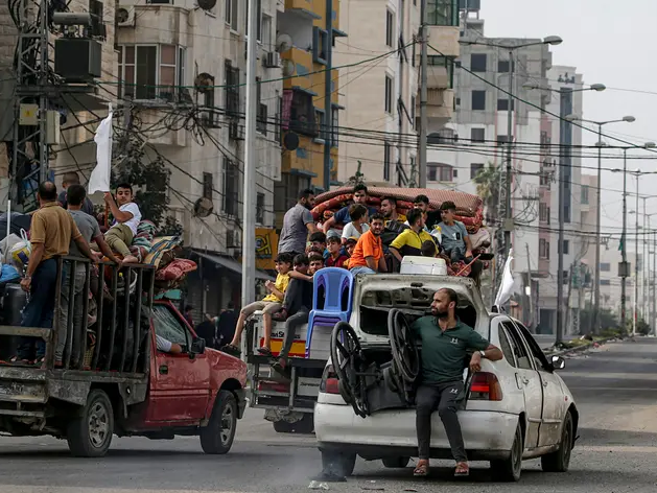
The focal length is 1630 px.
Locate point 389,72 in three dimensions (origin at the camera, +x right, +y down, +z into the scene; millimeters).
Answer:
(2702, -7759, 72681)

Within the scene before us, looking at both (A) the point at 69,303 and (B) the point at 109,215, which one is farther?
(B) the point at 109,215

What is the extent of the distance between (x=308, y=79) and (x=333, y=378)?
50025mm

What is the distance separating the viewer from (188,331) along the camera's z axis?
17.3 meters

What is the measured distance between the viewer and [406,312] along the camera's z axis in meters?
14.6

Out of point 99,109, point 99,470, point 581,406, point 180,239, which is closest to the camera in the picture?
point 99,470

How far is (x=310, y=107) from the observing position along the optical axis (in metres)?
62.4

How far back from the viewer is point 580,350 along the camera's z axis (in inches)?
2675

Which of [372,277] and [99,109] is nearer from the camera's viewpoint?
[372,277]

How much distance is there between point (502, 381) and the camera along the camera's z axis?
13.6 m

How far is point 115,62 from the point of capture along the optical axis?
4768 centimetres

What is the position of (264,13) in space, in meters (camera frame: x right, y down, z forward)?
(-2.28, -8.37, 58.31)

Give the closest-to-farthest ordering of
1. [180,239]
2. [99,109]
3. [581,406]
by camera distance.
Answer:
[180,239], [581,406], [99,109]

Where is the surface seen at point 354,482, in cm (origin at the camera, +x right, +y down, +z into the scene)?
(22, 198, 1366)

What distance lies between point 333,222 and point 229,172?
31910 mm

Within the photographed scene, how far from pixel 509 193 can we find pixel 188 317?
25519 mm

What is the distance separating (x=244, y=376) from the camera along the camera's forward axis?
18533 mm

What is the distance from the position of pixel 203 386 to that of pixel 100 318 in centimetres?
220

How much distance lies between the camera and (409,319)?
14632mm

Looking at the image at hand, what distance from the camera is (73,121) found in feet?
152

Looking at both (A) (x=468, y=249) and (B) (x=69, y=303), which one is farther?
(A) (x=468, y=249)

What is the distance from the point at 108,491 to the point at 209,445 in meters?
5.35

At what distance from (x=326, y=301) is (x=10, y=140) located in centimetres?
1404
